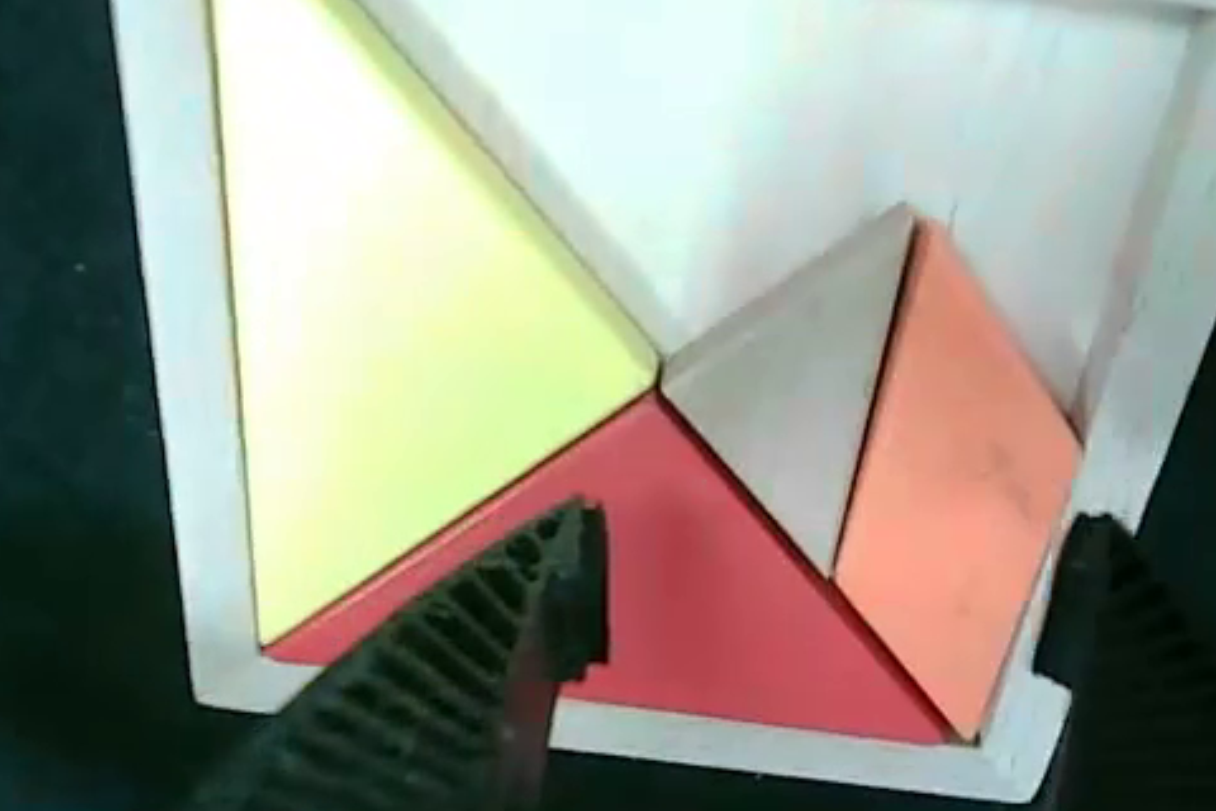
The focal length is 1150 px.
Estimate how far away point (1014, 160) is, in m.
0.13
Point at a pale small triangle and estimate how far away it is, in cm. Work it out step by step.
Location: (796, 399)
Opposite edges: (684, 346), (873, 393)
Size in pixels = √((873 - 684)² + (393 - 346)²) = 195 px
Actual size ≈ 2.4 cm
Depth = focal length × actual size / size in pixels = 1150 × 2.4 / 195 = 14.2 cm
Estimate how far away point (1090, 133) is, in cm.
12.7
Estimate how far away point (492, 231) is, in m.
0.13
